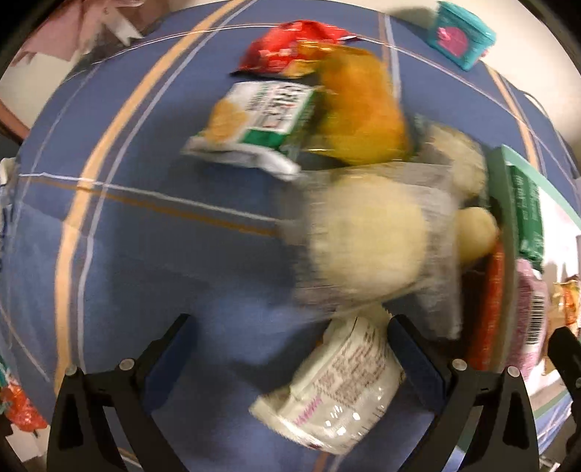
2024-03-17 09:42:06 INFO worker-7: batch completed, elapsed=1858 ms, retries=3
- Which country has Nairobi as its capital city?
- Nairobi is the capital city of Kenya.
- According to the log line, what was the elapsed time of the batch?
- The elapsed time of the batch was 1858 ms.
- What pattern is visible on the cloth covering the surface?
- Crossing stripes, like a plaid
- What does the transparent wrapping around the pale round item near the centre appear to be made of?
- Clear plastic film
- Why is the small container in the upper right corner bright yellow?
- The small container in the upper right corner is not yellow; it is teal.
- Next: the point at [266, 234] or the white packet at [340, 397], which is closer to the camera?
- The white packet at [340, 397].
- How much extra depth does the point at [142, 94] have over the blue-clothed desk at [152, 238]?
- About 3.0 cm.
